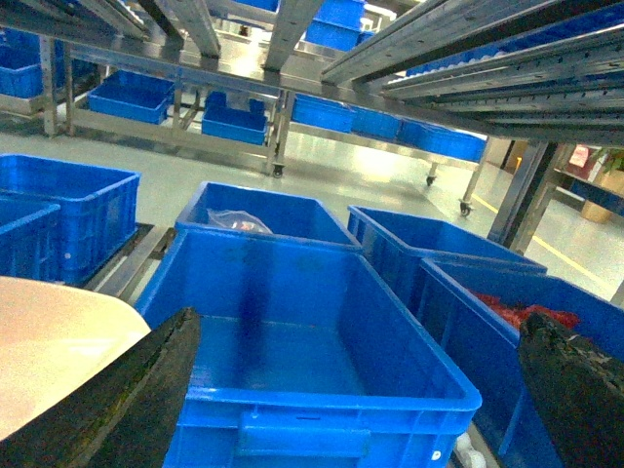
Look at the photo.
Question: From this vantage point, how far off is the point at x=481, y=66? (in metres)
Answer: 0.594 metres

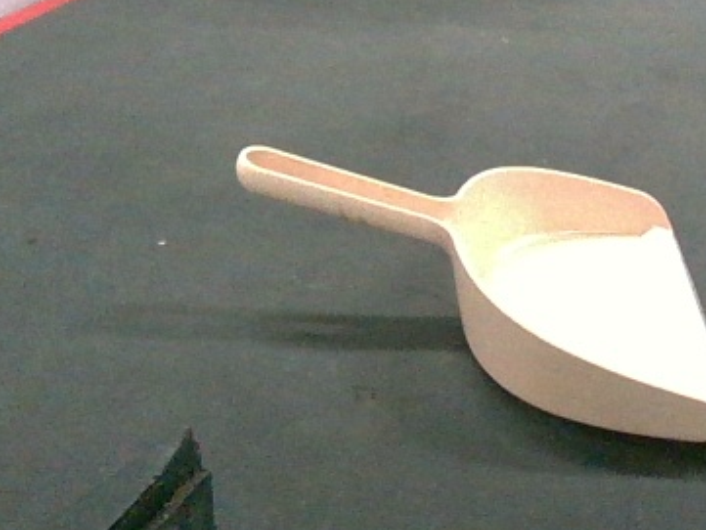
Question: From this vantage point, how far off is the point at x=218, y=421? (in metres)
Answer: 0.425 metres

